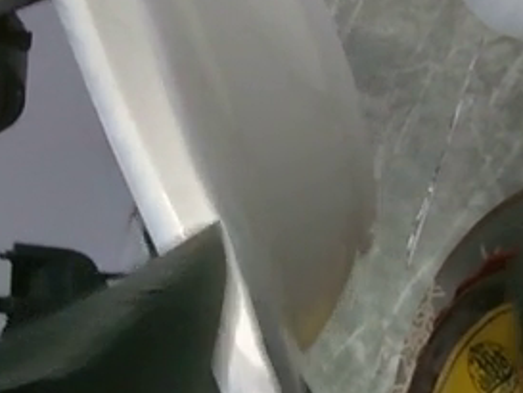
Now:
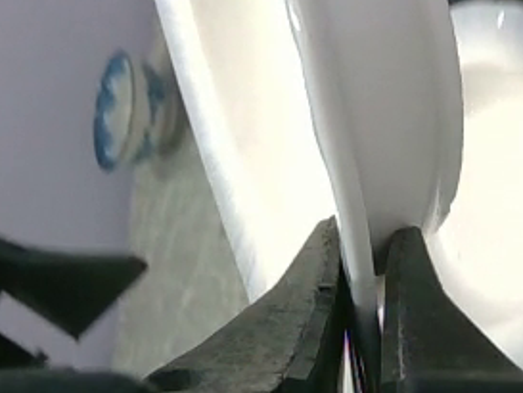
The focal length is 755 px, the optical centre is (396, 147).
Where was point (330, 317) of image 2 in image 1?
on the gripper
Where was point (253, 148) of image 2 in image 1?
out of view
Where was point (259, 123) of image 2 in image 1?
out of view
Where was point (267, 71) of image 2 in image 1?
out of view
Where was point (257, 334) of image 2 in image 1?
on the gripper
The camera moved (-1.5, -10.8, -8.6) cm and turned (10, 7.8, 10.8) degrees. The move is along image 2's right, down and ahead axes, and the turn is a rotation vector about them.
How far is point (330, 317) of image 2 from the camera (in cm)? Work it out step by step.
Same point in image 1: it moves with the camera, so can't triangulate
Depth ~ 9.7 cm
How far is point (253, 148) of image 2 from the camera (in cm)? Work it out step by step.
Same point in image 1: out of view, so can't triangulate
Depth ~ 24.2 cm
